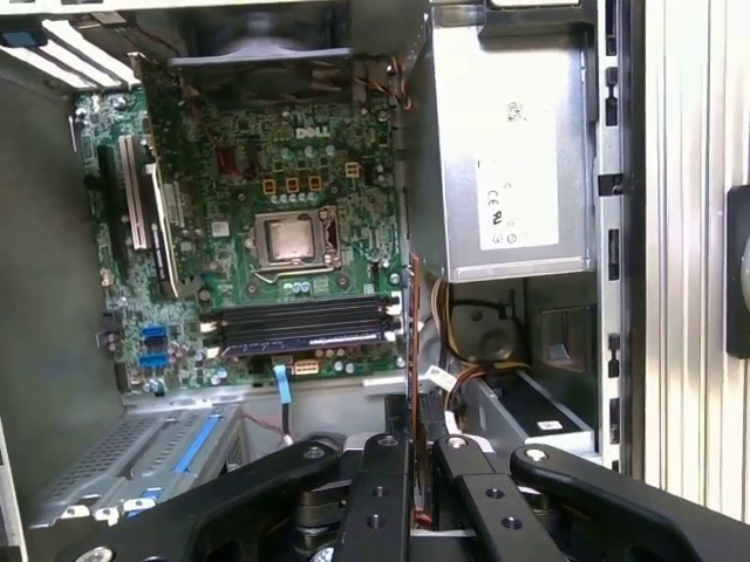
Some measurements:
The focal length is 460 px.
How long is the processor socket @ [295, 240] physically?
(1) 124 millimetres
(2) 66 millimetres
2

Grasp planning: width of the processor socket @ [295, 240]?
(1) 47 millimetres
(2) 25 millimetres
(3) 88 millimetres
(4) 13 millimetres
1

